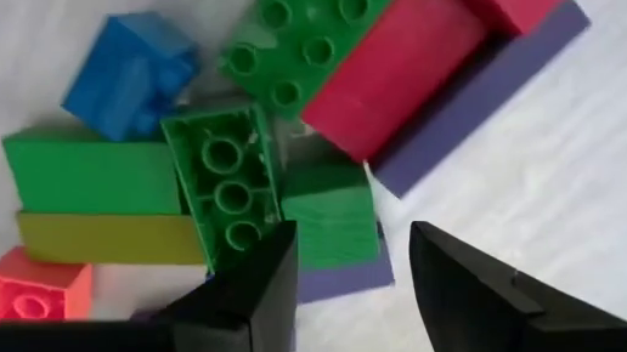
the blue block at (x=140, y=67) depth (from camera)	110 millimetres
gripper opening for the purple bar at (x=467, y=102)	15 millimetres
